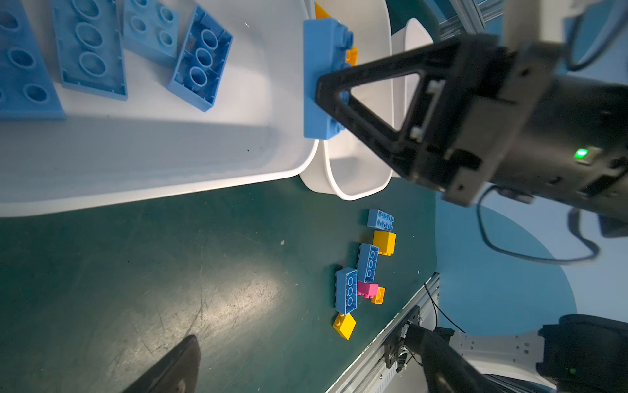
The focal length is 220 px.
* **the point at column 71, row 116 or the point at column 155, row 371 in front:** The point at column 155, row 371
* **the point at column 101, row 373 camera depth:** 0.166 m
* **camera range to the point at column 142, row 119:** 0.170 m
* **the point at column 47, row 85/the point at column 382, row 178 farther from lens:** The point at column 382, row 178
* **distance between the point at column 142, row 119 and the point at column 101, row 373:** 0.183 m
* **the point at column 47, row 85 ↔ the point at column 71, row 116 distance:** 0.020 m
* **camera range to the point at column 342, row 89:** 0.125 m
